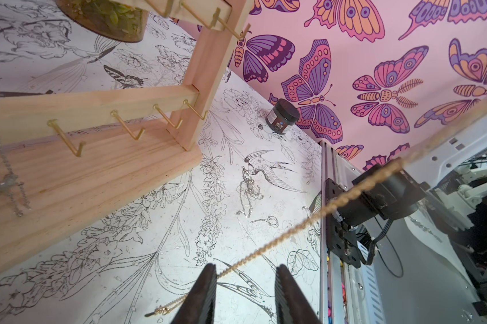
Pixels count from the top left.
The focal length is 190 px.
Q1. Sideways distance, fingertips to the jewelry display stand at [71, 188]?
A1. 0.161m to the left

